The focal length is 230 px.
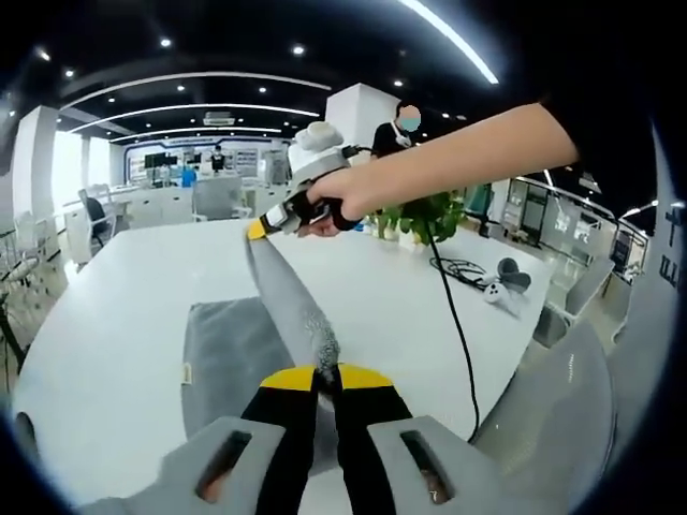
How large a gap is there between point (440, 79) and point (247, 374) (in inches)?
156.97

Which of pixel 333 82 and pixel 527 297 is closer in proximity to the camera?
pixel 527 297

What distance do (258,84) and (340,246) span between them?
4436 mm

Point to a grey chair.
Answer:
[558,418]

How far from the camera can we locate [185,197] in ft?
6.889

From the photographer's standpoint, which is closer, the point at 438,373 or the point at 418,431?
the point at 418,431

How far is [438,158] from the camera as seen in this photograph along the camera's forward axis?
183 mm

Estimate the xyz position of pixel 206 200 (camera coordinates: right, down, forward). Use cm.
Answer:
(-137.4, -65.1, 208.3)

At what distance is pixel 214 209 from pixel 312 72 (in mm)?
2834

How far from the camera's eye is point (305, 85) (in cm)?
335.6

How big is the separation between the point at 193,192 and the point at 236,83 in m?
3.009

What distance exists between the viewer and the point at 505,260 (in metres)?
0.688

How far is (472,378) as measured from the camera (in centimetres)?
28.7

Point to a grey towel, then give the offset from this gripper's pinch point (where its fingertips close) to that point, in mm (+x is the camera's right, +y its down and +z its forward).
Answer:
[231, 350], offset (-155, 84, 175)

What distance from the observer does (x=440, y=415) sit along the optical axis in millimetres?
226

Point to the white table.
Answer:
(118, 312)

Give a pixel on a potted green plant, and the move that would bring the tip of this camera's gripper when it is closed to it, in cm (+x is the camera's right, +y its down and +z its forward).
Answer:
[414,220], offset (28.6, -19.6, 64.8)

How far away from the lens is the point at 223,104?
12.837 feet

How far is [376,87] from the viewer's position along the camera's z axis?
3.083 meters

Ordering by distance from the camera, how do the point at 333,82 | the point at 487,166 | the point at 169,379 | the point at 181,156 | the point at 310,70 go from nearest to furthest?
the point at 487,166
the point at 169,379
the point at 310,70
the point at 333,82
the point at 181,156

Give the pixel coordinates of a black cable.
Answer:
[457,323]

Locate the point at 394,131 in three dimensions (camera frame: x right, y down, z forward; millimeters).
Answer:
(478, -1054, 1588)
